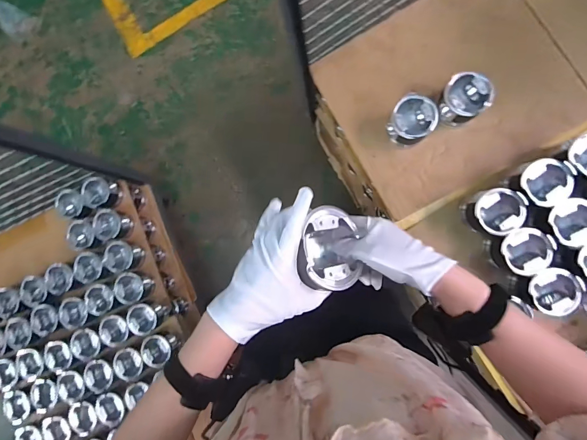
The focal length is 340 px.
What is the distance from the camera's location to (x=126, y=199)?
1166 millimetres

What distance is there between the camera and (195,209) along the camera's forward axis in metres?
1.49

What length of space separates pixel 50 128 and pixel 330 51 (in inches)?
54.87

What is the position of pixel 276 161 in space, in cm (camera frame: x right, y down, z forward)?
(-7.8, -26.9, 156.2)

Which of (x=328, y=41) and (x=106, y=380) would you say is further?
(x=106, y=380)

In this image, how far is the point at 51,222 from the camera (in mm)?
1326

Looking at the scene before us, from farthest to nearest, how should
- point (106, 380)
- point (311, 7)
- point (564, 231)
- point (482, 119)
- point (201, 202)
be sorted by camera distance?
point (201, 202) > point (106, 380) > point (482, 119) > point (564, 231) > point (311, 7)

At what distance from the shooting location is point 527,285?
2.425ft

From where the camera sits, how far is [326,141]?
4.004 ft

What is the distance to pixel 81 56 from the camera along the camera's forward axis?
158.2cm

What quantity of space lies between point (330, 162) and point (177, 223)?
2.359ft

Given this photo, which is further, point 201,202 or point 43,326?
point 201,202

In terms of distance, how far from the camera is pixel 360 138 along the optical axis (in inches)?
34.12

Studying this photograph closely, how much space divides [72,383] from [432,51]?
1.45m

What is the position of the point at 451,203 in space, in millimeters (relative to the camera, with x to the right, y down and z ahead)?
(394, -41, 861)

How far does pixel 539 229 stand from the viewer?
74.5 cm

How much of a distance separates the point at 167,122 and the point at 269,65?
0.53 meters

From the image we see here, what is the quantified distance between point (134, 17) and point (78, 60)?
1.119 feet

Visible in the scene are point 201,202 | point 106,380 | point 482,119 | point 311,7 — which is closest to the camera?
point 311,7

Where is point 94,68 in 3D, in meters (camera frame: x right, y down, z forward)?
(-0.945, -0.717, 1.583)

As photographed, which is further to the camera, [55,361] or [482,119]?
[55,361]

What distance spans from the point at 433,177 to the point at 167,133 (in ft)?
3.85

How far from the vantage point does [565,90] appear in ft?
2.68
